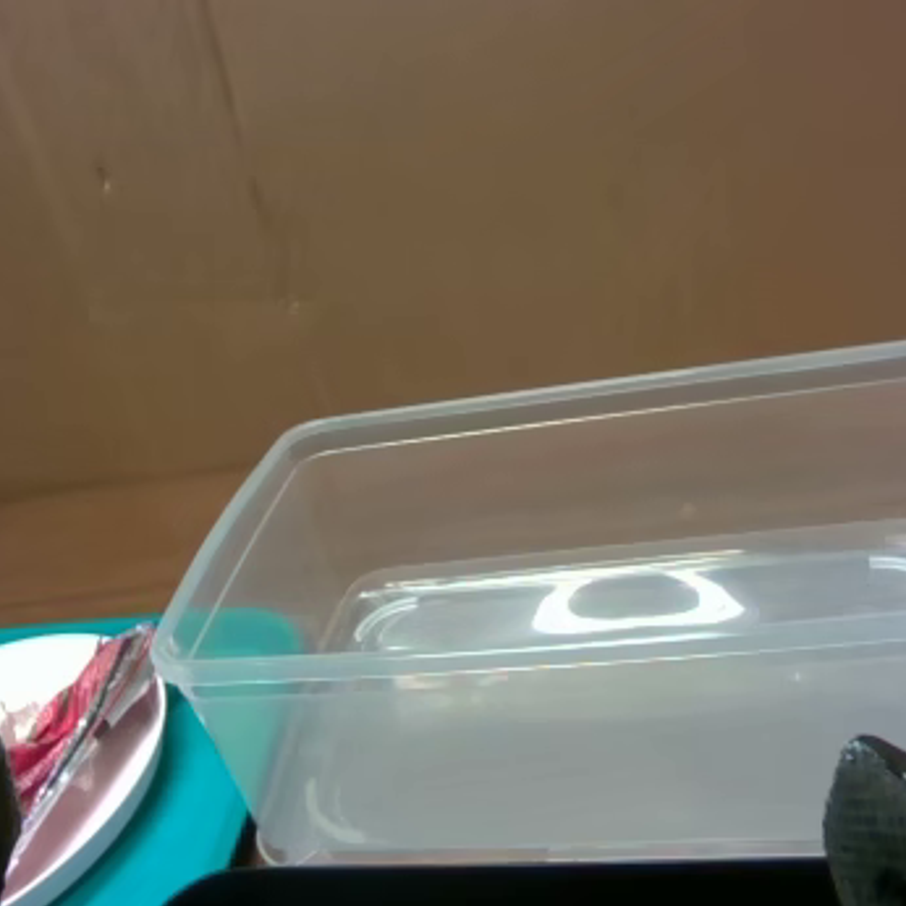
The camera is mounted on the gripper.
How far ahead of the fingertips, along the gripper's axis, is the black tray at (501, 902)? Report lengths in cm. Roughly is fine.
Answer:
Approx. 10 centimetres.
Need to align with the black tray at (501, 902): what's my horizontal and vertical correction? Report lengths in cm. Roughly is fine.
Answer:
2 centimetres right / 14 centimetres down.
